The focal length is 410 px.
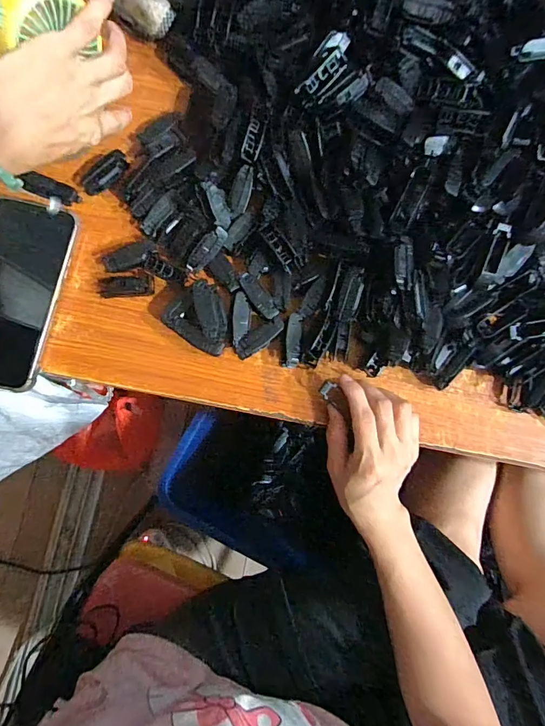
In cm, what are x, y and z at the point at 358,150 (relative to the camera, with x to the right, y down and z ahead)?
(7.2, -17.8, 34.3)

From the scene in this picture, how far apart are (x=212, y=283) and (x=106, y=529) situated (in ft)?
2.42

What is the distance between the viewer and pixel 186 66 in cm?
39.2

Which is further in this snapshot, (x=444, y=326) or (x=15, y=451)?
(x=15, y=451)

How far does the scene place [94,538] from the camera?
0.88 meters

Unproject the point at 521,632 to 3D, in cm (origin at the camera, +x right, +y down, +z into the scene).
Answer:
(23.5, 25.5, 38.7)

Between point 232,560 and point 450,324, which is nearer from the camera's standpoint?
point 450,324

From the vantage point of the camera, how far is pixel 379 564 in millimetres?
360

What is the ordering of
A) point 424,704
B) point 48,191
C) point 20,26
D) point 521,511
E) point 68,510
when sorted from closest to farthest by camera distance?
point 20,26, point 424,704, point 48,191, point 521,511, point 68,510

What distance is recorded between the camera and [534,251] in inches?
13.79

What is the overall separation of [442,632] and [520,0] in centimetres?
50.6

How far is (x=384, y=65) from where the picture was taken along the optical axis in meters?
0.33

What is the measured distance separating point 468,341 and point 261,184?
23.2 cm

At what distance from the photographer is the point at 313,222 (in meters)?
0.37

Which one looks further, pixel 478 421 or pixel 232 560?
pixel 232 560

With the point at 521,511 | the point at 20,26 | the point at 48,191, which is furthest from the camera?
the point at 521,511

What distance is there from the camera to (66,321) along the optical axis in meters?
0.37

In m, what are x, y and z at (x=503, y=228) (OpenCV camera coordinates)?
(0.191, -0.111, 0.339)

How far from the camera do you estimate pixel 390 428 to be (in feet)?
1.10

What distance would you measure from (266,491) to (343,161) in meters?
0.65

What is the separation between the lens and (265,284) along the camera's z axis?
0.38m

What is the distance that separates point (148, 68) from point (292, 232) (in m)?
0.24

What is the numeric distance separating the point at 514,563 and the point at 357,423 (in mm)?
286
